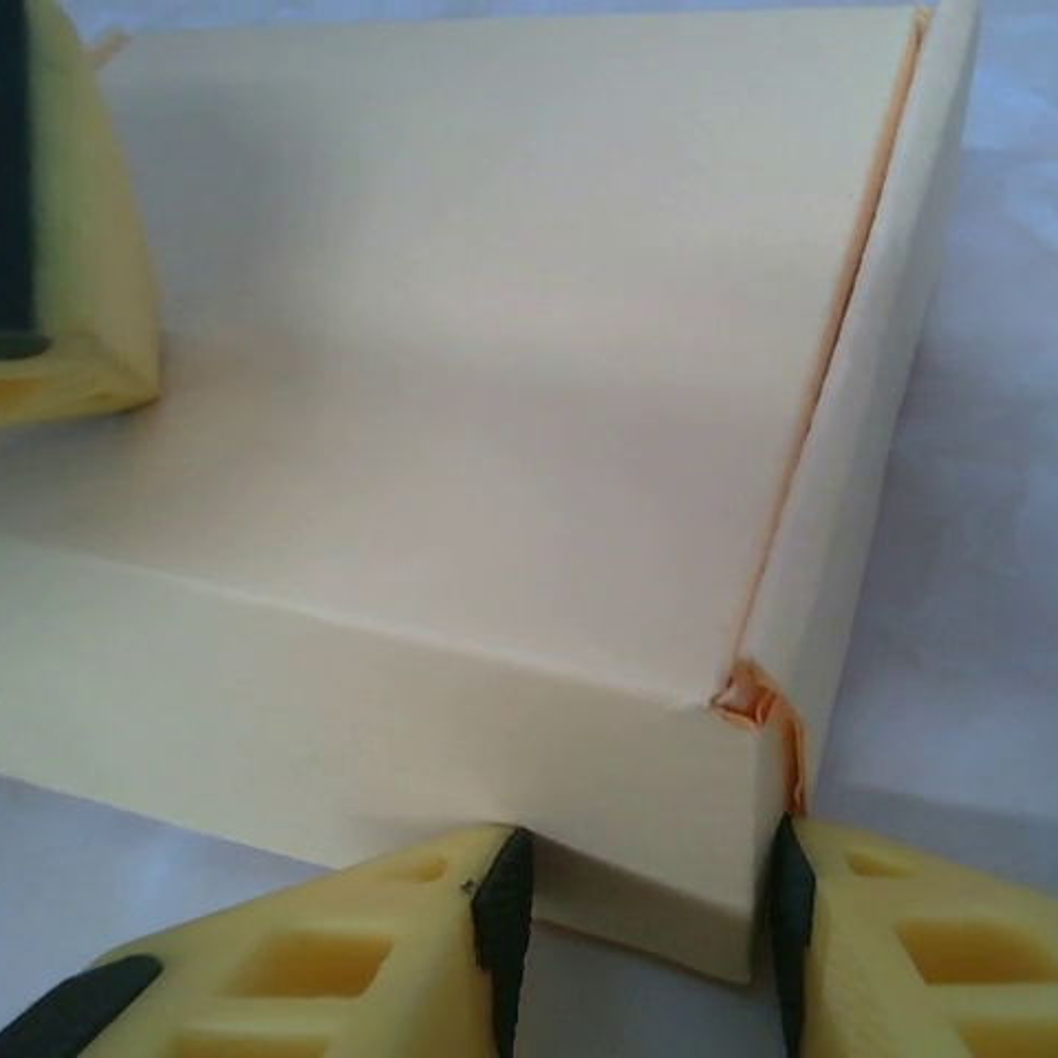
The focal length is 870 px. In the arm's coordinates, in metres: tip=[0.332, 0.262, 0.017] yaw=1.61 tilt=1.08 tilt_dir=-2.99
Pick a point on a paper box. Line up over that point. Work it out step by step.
Paper box: at (481, 523)
Going straight down, the gripper lands at: (647, 865)
Offset right in the picture ~ -0.007 m
Offset up in the picture ~ 0.021 m
Picture right, in the arm's axes = (cos(yaw), sin(yaw)) = (cos(1.61), sin(1.61)) = (-0.039, 0.999)
Picture up, in the arm's axes = (-sin(yaw), cos(yaw)) = (-0.999, -0.039)
Move = offset right * picture right + offset up * picture up = -0.007 * (-0.039, 0.999) + 0.021 * (-0.999, -0.039) = (-0.021, -0.008) m
Target = tip + move = (0.332, 0.262) + (-0.021, -0.008) = (0.311, 0.254) m
Distance to move = sqrt((-0.021)**2 + (-0.008)**2) = 0.022 m
Lined up before the move (within 0.02 m)? 0.022 >= 0.02, so no
